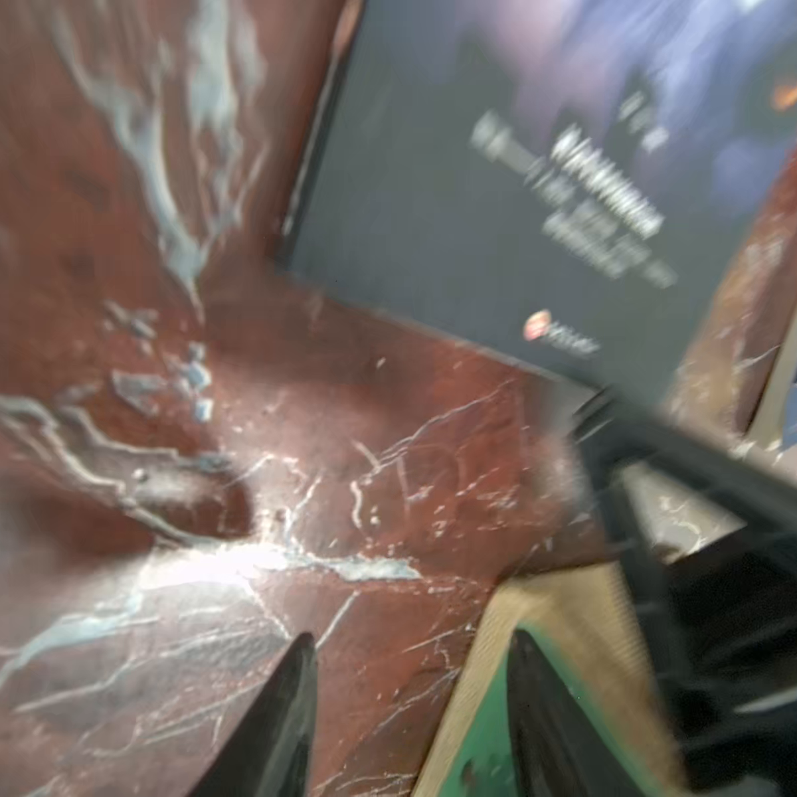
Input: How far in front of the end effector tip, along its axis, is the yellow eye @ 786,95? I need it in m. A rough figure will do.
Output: 0.10m in the pointing direction.
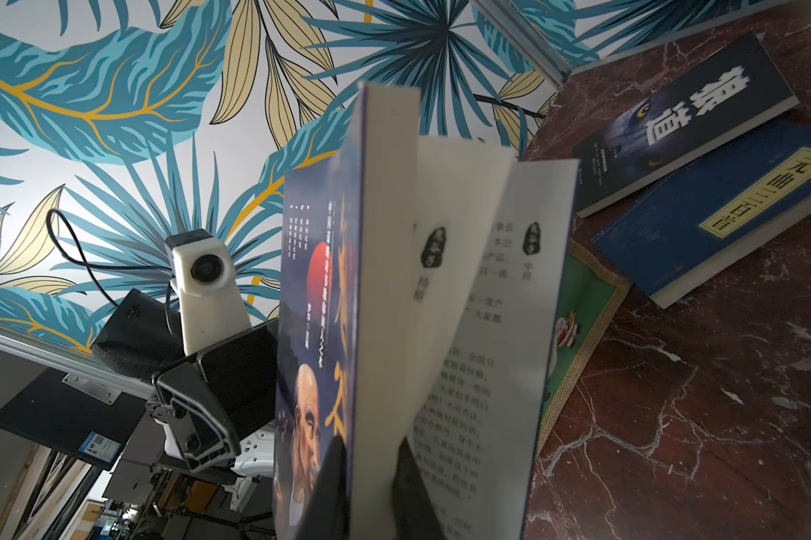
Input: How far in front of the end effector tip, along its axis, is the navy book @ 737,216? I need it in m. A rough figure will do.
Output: 0.24m in the pointing direction.
